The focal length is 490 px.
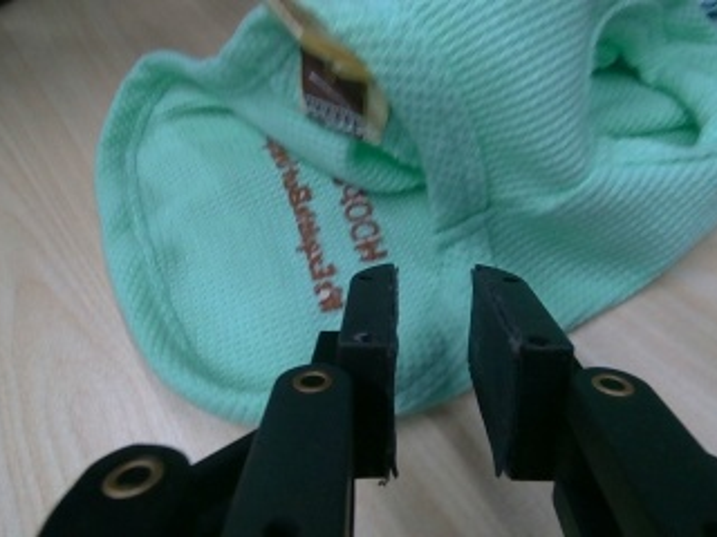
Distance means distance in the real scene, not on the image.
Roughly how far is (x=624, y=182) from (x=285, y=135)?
0.100 m

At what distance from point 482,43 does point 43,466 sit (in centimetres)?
15.5

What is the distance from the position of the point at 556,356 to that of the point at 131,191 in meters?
0.151

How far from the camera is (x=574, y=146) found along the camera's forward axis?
9.2 cm

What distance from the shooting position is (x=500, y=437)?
75 millimetres

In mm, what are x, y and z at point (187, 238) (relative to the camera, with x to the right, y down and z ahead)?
(-53, -9, 154)

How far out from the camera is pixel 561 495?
0.069 meters

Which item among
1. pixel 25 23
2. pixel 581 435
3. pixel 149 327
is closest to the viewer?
pixel 581 435

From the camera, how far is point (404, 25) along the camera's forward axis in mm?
87

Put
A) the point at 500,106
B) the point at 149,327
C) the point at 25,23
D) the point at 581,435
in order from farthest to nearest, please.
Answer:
the point at 25,23, the point at 149,327, the point at 500,106, the point at 581,435

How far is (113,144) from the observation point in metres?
0.175

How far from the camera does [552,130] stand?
0.296ft

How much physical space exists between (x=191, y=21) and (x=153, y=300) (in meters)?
0.158

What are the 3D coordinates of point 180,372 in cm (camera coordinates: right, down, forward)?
(-4.4, 2.6, 12.4)

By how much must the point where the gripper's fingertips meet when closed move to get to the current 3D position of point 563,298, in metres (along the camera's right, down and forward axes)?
(0.033, -0.001, 0.000)

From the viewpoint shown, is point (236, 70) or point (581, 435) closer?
point (581, 435)

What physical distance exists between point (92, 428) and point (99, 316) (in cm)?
3.6

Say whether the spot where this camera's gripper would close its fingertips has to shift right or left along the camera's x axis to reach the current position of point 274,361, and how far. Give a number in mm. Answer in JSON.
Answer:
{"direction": "left", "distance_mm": 35}

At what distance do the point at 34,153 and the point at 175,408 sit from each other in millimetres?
135

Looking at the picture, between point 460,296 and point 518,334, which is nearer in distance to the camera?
point 518,334

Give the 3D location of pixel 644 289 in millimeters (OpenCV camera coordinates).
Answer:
(81, 6, 133)

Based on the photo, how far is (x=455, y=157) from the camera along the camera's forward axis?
0.310ft

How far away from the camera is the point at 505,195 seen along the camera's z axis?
9.9cm

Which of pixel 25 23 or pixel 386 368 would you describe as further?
pixel 25 23

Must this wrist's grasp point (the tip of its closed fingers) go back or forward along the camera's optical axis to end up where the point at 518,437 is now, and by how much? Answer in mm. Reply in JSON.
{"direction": "back", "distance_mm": 41}

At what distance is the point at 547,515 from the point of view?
0.367 ft

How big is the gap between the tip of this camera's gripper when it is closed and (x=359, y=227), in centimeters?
3.4
